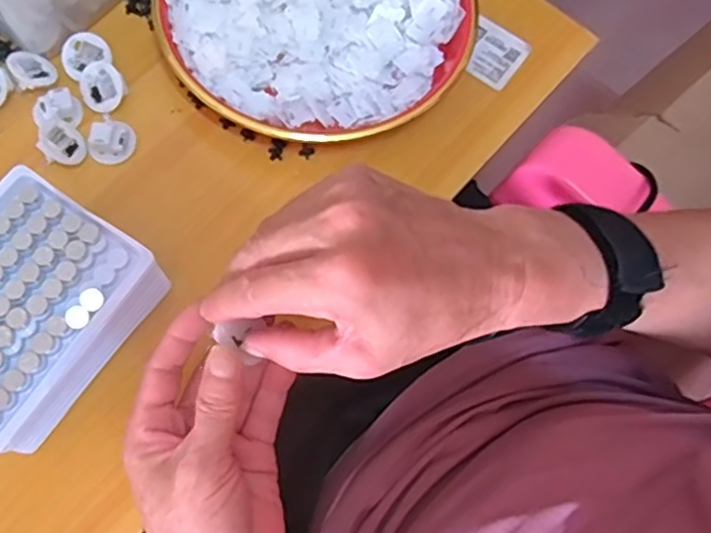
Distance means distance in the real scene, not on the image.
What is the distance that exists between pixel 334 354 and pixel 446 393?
140 millimetres

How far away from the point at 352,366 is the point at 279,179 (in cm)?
17.9

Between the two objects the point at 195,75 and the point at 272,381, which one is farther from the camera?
the point at 195,75

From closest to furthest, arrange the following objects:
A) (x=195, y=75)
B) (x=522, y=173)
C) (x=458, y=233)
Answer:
1. (x=458, y=233)
2. (x=195, y=75)
3. (x=522, y=173)

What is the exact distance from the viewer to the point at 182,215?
1.352 feet

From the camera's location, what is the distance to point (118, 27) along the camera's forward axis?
0.44 meters

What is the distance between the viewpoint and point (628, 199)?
45.8cm

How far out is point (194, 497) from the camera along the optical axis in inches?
11.10

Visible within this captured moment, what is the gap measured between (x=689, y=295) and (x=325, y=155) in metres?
0.22

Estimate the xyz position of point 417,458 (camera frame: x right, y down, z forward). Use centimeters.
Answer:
(3.4, 11.6, 39.5)

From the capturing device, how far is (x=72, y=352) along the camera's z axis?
1.038 ft

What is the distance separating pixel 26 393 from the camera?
0.991ft

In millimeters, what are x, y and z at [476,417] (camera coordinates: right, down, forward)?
(69, 91, 402)

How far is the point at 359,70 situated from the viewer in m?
0.45

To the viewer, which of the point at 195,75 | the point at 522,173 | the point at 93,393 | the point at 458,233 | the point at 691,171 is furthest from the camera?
the point at 691,171

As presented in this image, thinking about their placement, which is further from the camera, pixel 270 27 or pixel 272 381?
pixel 270 27

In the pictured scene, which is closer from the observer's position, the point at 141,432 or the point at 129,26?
the point at 141,432

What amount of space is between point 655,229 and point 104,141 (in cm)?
31.9

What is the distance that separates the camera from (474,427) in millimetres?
398

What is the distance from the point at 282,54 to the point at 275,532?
1.004ft

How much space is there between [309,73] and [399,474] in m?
0.27

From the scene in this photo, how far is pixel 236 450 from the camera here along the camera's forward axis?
33.2 cm

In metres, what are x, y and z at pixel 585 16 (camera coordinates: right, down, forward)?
(0.460, -0.516, 1.454)
